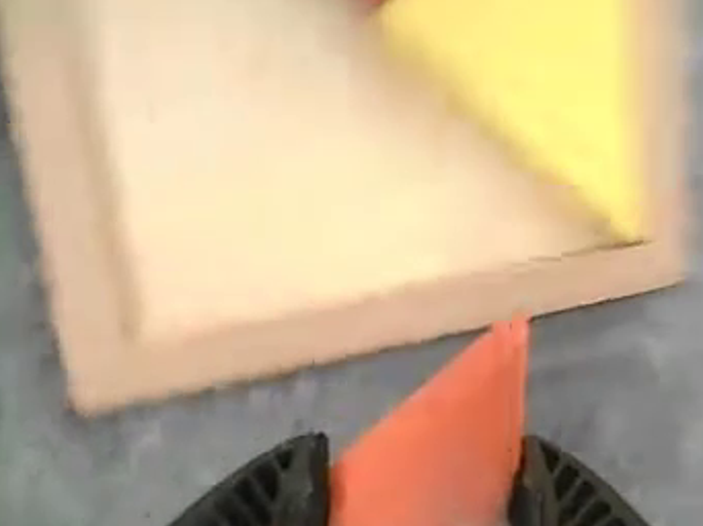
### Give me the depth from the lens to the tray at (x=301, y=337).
177 mm

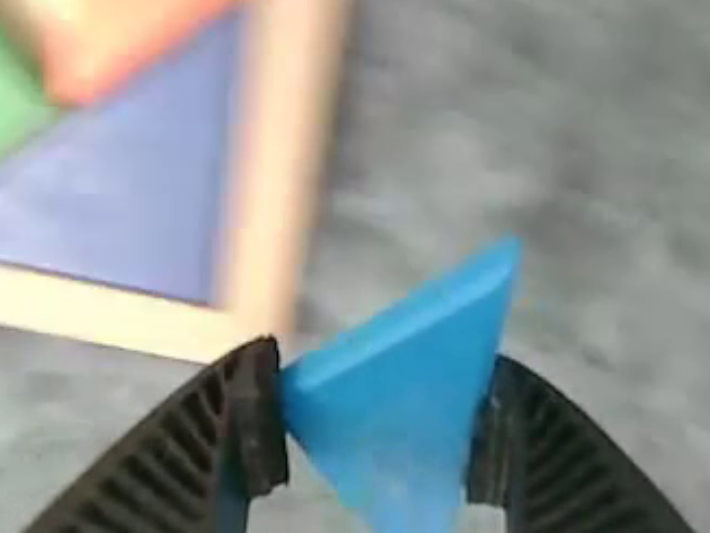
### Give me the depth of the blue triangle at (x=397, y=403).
119 mm

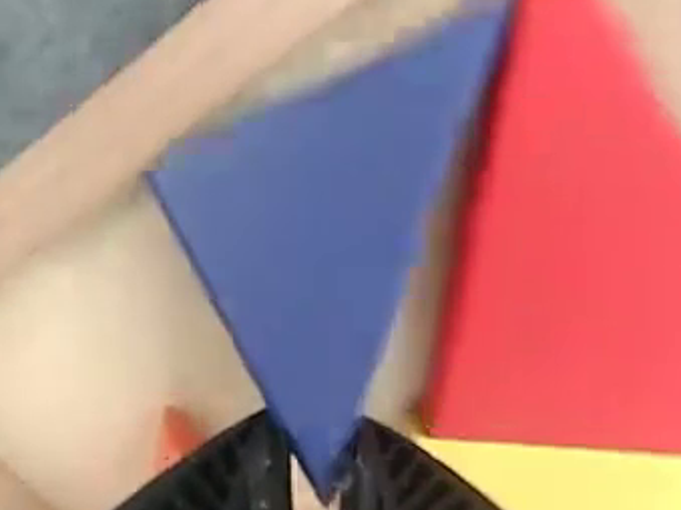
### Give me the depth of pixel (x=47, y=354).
129 mm

